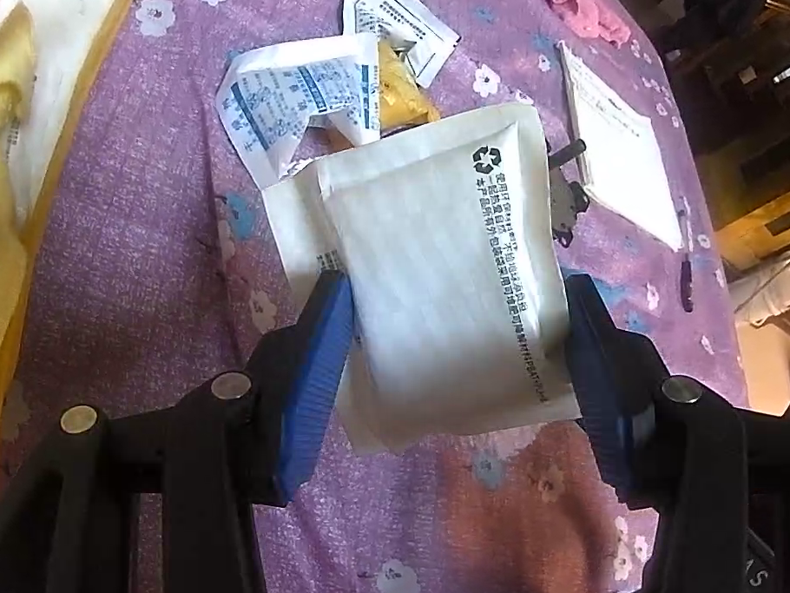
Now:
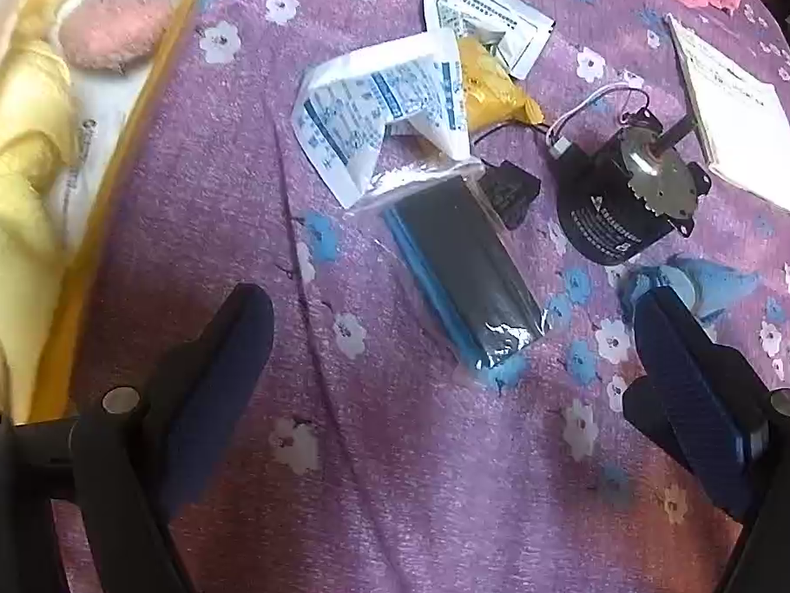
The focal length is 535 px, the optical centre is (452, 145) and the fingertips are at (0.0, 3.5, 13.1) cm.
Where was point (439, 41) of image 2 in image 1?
[361, 44]
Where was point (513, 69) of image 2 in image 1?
[418, 77]
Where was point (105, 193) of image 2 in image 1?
[58, 154]
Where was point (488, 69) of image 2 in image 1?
[399, 75]
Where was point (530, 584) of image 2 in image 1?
[425, 551]
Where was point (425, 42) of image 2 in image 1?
[349, 43]
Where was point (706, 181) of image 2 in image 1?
[585, 200]
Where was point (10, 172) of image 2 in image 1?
out of view
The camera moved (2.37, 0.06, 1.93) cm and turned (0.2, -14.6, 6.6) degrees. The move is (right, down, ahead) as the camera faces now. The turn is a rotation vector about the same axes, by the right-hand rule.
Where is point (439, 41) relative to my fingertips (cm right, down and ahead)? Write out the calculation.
Match in image 1: (361, 44)
Lens distortion: small
Without the rotation = (361, 44) rotated by (-0.2, 14.6, -6.6) degrees = (487, 50)
Disparity in x = 487 − 439 = 48 px
Pixels from centre = 487 − 452 = 35 px
Depth = (focal length × move right − pixels from centre × move ahead) ÷ disparity = (535 × 2.37 − 35 × 1.93) ÷ 48 = (1267.95 − 67.55) ÷ 48 = 1200.4 ÷ 48 = 25.0 cm
Right of the camera = (x − centre x) × depth ÷ focal length = (439 − 452) × 25.0 ÷ 535 = -0.6 cm
Down from the camera = (y − centre y) × depth ÷ focal length = (41 − 145) × 25.0 ÷ 535 = -4.9 cm
From the fingertips = (right, down, depth) − fingertips = (-0.6, -4.9, 25.0) − (0.0, 3.5, 13.1) = (-0.6, -8.4, 11.9) cm
Would closing now pinch that exact spot? no
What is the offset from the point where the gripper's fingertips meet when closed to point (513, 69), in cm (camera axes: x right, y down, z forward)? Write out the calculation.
Match in image 1: (418, 77)
Lens distortion: small
Without the rotation = (418, 77) rotated by (-0.2, 14.6, -6.6) degrees = (548, 74)
Disparity in x = 548 − 513 = 35 px
Pixels from centre = 548 − 452 = 96 px
Depth = (focal length × move right − pixels from centre × move ahead) ÷ disparity = (535 × 2.37 − 96 × 1.93) ÷ 35 = (1267.95 − 185.28) ÷ 35 = 1082.67 ÷ 35 = 30.9 cm
Right of the camera = (x − centre x) × depth ÷ focal length = (513 − 452) × 30.9 ÷ 535 = 3.5 cm
Down from the camera = (y − centre y) × depth ÷ focal length = (69 − 145) × 30.9 ÷ 535 = -4.4 cm
From the fingertips = (right, down, depth) − fingertips = (3.5, -4.4, 30.9) − (0.0, 3.5, 13.1) = (3.5, -7.9, 17.8) cm
Would closing now pinch that exact spot? no
